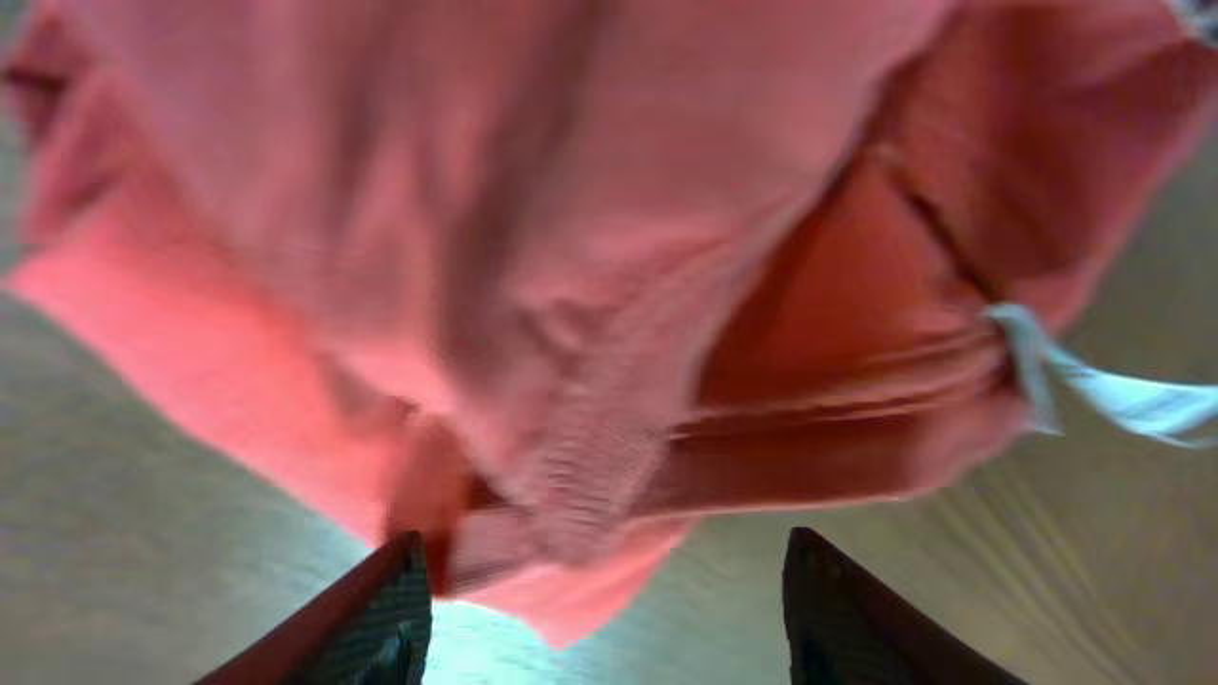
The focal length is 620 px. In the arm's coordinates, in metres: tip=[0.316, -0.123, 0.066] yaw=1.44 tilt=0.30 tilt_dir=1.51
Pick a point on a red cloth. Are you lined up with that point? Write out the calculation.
Red cloth: pixel (569, 267)
Where the gripper would land: (520, 353)
Gap right in the image ≈ 0.001 m
Gap up in the image ≈ 0.041 m
Image right, in the arm's axes = (cos(yaw), sin(yaw)) = (cos(1.44), sin(1.44)) = (0.130, 0.991)
Image up, in the arm's axes = (-sin(yaw), cos(yaw)) = (-0.991, 0.130)
Move = gap right × image right + gap up × image up = 0.001 × (0.130, 0.991) + 0.041 × (-0.991, 0.130) = (-0.041, 0.006) m
Target = tip + move = (0.316, -0.123) + (-0.041, 0.006) = (0.275, -0.117) m
Length of the move = √((-0.041)² + 0.006²) = 0.041 m
Lined up (within 0.02 m)? 0.041 ≥ 0.02, so no
